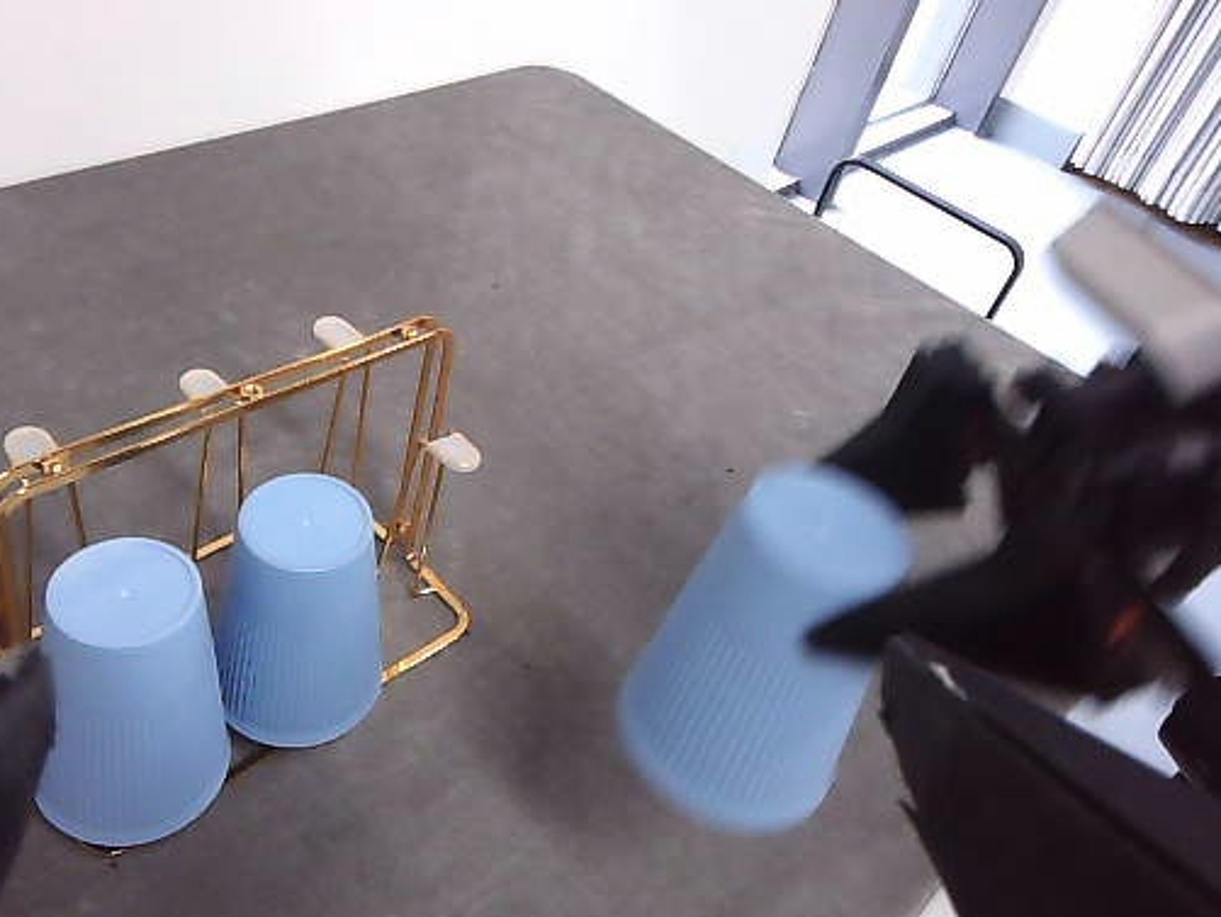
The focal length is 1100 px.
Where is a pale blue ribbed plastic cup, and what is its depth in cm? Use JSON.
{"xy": [735, 713], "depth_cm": 40.6}
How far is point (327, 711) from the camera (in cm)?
49.8
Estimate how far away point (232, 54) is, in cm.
95.4
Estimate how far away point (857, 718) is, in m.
0.63
